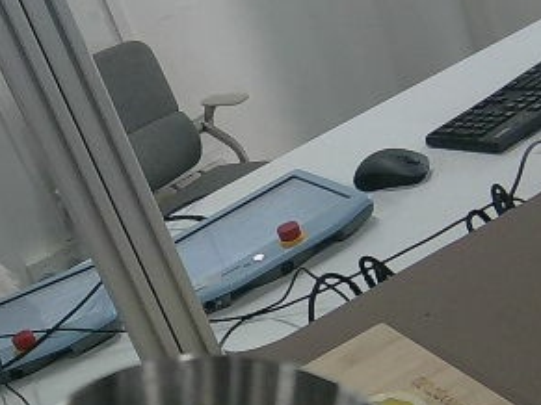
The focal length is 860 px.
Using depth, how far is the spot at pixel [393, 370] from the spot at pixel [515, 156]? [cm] 61.5
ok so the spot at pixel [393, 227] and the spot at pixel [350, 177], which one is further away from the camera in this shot spot at pixel [350, 177]
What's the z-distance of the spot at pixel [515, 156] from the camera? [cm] 117.4
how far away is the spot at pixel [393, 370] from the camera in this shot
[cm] 63.0
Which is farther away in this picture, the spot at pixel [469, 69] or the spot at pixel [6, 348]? spot at pixel [469, 69]
